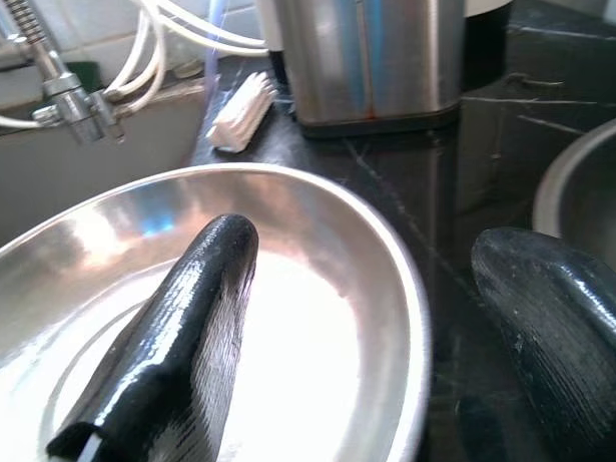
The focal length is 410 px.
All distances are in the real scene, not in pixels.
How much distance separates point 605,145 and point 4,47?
0.512 metres

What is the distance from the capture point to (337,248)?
0.525ft

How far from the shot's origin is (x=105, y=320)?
17.7cm

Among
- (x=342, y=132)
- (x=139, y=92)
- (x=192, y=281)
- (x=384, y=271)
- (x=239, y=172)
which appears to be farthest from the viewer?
(x=139, y=92)

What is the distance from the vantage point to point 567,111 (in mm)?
240

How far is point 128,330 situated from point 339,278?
102 mm

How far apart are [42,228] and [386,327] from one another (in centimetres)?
16.2

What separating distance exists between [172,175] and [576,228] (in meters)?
0.170

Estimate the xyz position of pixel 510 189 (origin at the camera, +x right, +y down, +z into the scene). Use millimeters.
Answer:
(99, -20, 195)

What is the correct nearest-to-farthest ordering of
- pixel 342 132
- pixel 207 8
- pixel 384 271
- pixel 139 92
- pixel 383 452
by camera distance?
pixel 383 452, pixel 384 271, pixel 342 132, pixel 139 92, pixel 207 8

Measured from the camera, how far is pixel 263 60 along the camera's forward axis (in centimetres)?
40.0

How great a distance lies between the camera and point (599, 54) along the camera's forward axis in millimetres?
290

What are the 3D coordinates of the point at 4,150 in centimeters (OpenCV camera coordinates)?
(-33.8, -8.9, 44.6)

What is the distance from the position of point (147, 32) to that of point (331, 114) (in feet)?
0.916

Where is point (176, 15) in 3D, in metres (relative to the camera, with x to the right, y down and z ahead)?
(-0.118, -0.194, 0.358)

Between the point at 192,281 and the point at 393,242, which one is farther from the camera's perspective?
the point at 393,242

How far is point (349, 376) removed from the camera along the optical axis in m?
0.130

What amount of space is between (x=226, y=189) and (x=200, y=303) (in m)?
0.130

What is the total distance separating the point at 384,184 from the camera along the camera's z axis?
21.8 cm

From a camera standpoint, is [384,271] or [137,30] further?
[137,30]

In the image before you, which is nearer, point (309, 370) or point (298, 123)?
point (309, 370)

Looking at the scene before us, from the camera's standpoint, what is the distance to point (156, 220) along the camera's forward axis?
0.638ft

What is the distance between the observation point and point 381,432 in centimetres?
10.4
